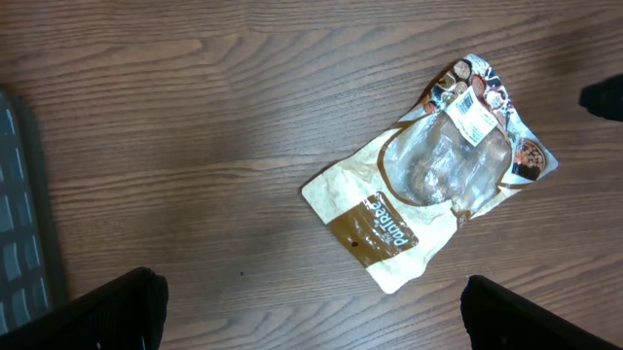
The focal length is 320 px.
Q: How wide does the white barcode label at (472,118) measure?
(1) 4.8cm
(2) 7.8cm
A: 1
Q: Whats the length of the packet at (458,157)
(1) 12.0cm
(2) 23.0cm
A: 2
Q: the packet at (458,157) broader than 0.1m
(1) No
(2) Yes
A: 2
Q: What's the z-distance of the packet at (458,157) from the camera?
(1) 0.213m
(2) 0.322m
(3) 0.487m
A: 2
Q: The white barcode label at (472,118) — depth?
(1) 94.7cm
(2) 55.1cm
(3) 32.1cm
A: 3
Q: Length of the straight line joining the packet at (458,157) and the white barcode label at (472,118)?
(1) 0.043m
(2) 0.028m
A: 1
